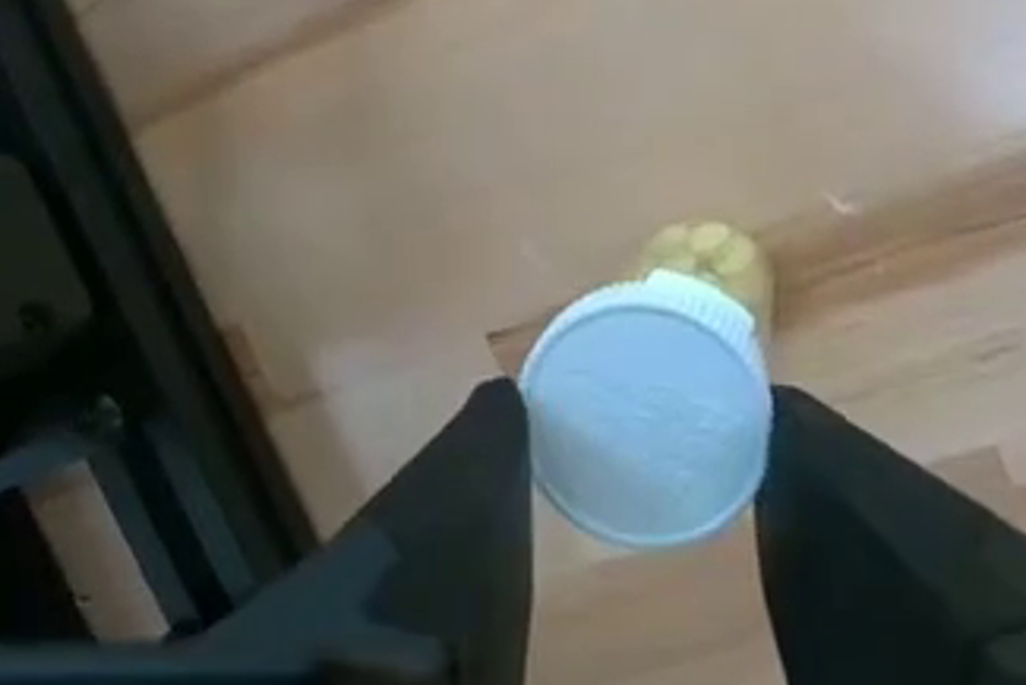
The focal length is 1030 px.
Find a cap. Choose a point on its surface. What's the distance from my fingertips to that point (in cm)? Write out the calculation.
Where the fingertips would meet: pixel (646, 431), depth ≈ 11.0 cm
Cap: pixel (645, 370), depth ≈ 9.9 cm
Ahead = object depth - fingertip depth = 9.9 - 11.0 = -1.1 cm
Right of the fingertips ≈ -0.1 cm
Down from the fingertips ≈ -0.8 cm
Distance = √(ahead² + right² + down²) = √((-1.1)² + (-0.1)² + (-0.8)²) = 1.4 cm
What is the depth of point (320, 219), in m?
0.17
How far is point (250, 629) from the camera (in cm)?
5.8
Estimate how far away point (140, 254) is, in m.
0.17
